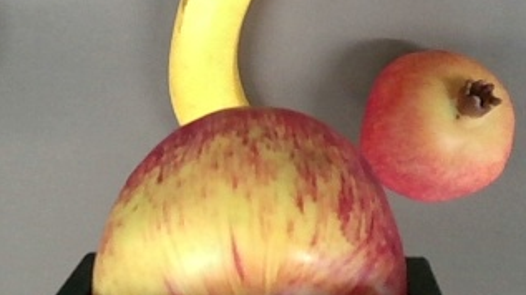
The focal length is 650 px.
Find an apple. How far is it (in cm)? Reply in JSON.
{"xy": [248, 294], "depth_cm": 12.0}
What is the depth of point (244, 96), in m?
0.351
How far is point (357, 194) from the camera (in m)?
0.133
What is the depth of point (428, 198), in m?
0.324
